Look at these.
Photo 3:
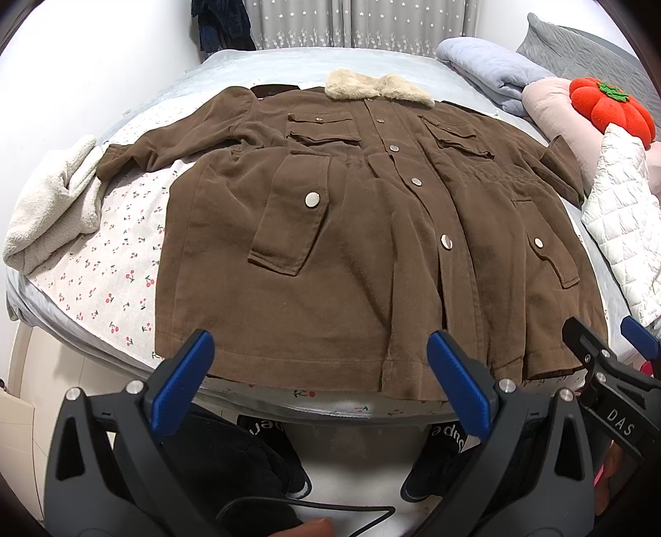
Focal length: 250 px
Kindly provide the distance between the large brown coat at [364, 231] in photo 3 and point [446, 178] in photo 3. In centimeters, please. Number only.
17.0
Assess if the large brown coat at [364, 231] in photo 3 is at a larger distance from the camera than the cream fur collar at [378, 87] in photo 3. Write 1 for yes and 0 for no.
0
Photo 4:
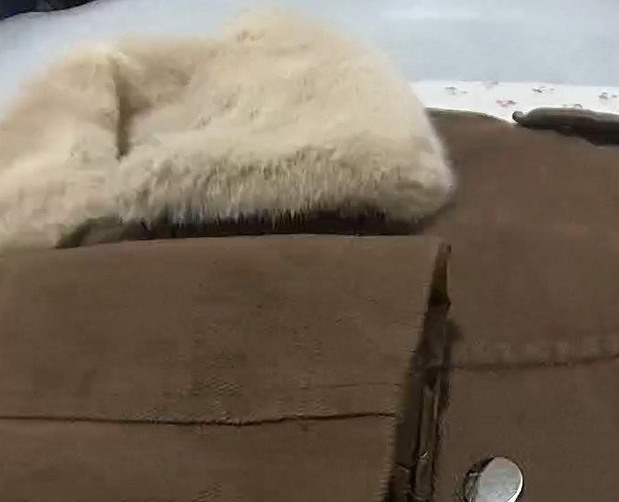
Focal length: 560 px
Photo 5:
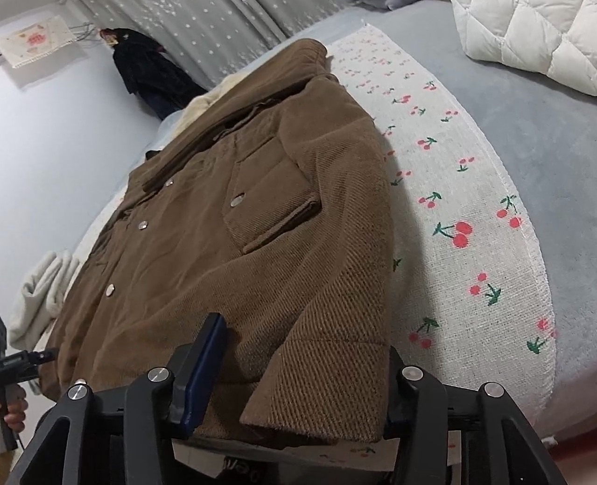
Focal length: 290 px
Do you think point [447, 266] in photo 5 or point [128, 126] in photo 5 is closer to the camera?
point [447, 266] in photo 5
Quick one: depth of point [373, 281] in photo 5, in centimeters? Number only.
8.5
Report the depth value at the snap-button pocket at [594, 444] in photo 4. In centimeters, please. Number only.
10.9
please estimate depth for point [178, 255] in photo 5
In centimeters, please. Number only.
20.3
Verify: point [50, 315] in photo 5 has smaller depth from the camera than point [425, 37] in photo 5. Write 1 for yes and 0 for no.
0
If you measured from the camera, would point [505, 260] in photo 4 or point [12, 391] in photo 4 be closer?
point [12, 391] in photo 4
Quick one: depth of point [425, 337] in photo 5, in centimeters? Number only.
9.5
